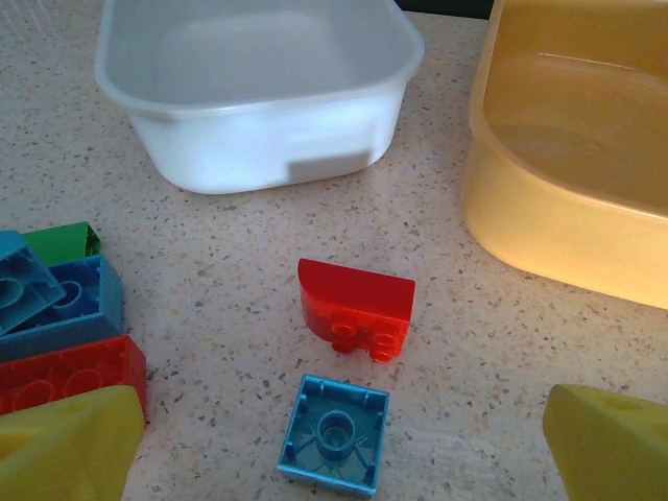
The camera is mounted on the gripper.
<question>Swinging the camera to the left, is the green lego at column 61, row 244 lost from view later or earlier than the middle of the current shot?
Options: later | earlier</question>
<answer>later</answer>
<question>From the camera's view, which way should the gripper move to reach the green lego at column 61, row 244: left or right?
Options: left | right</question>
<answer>left</answer>
